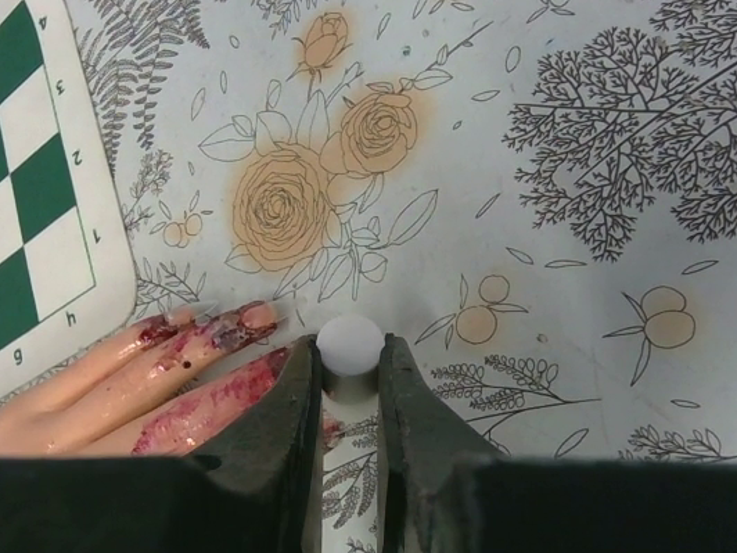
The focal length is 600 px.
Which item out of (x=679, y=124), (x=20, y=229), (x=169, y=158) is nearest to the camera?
(x=679, y=124)

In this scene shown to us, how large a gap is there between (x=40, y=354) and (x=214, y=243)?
3.95 inches

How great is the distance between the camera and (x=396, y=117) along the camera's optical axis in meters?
0.184

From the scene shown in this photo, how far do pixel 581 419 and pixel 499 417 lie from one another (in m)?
0.021

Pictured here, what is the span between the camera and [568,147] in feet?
0.525

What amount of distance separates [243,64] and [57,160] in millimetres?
102

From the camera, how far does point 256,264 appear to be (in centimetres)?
20.2

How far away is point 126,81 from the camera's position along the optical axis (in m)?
0.241

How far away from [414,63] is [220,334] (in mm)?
102

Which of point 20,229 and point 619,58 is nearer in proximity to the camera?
point 619,58

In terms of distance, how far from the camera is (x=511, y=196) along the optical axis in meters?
0.166

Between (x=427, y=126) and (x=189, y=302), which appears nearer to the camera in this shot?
(x=427, y=126)

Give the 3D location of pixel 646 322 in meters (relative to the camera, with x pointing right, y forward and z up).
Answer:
(0.068, 0.147, -0.011)

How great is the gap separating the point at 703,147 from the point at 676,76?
2.0 cm

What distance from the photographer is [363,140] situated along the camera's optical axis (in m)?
0.188

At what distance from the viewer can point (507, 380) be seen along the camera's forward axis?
161 mm

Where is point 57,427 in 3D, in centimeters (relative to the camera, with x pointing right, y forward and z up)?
(-10.0, 18.8, -4.8)

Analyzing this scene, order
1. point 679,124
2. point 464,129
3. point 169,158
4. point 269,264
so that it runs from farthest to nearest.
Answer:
point 169,158, point 269,264, point 464,129, point 679,124

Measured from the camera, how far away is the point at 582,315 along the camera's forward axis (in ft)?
0.506

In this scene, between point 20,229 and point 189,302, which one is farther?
point 20,229

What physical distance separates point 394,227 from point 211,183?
0.248 feet

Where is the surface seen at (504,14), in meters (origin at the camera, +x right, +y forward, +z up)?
(0.039, 0.172, 0.075)

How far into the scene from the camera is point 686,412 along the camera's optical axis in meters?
0.141
